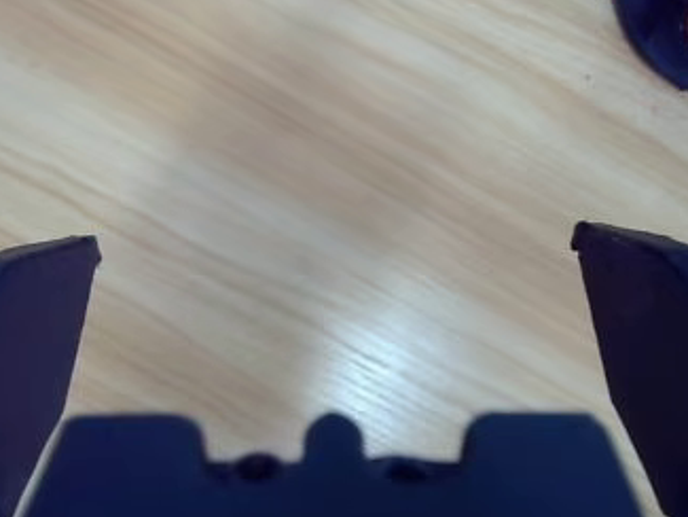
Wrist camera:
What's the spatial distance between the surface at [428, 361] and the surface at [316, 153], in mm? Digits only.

112

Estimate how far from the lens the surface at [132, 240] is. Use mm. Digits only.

291

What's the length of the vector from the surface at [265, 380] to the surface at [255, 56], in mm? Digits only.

153

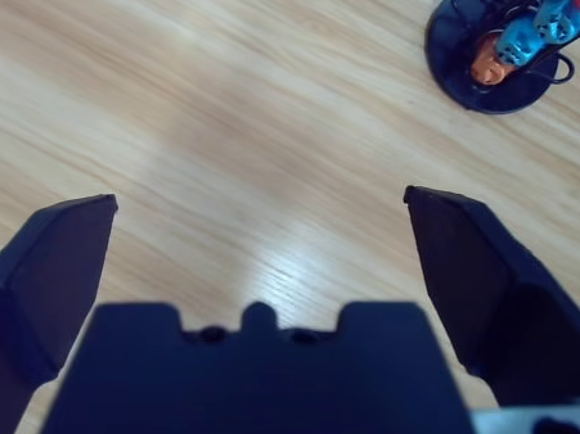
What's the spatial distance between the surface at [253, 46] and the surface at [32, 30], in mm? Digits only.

172

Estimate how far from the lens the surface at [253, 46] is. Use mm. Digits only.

302

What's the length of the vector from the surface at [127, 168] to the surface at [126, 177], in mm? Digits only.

7

